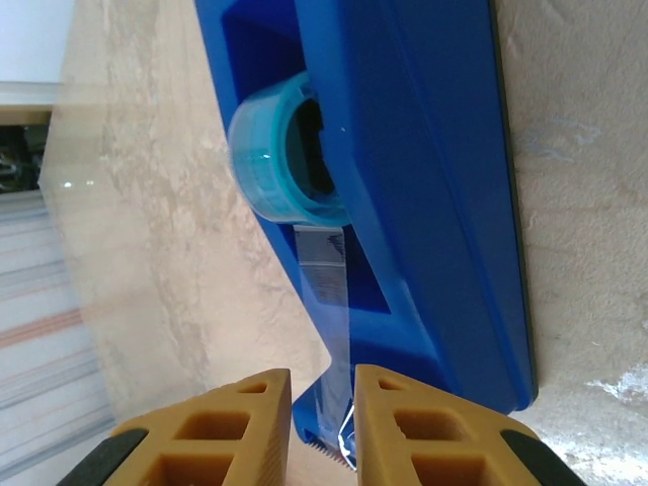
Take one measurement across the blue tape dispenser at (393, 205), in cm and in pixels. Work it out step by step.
Real size ≈ 7.8 cm
Edges: (266, 235), (514, 177)
Size in pixels = √((514 − 266)² + (235 − 177)²) = 255 px
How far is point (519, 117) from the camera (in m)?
0.12
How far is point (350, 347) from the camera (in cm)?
12.9
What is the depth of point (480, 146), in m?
0.11
